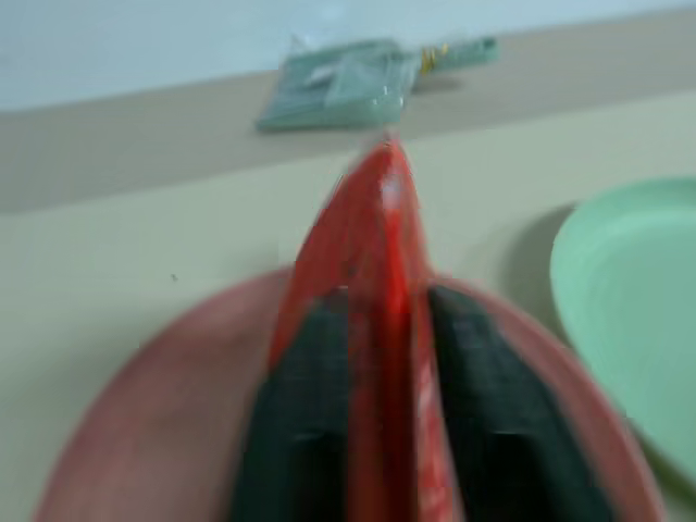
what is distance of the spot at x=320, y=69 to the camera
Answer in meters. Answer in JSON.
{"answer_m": 0.45}
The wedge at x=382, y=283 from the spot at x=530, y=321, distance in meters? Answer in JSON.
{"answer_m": 0.13}
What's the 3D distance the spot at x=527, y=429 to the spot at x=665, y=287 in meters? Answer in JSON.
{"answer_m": 0.21}
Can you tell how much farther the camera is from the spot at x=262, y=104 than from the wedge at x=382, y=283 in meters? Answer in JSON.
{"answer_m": 0.34}
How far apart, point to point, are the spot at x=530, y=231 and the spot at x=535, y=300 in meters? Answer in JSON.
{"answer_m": 0.05}
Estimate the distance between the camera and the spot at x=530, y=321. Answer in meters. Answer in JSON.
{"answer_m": 0.19}
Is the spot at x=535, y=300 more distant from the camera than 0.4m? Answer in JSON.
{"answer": false}
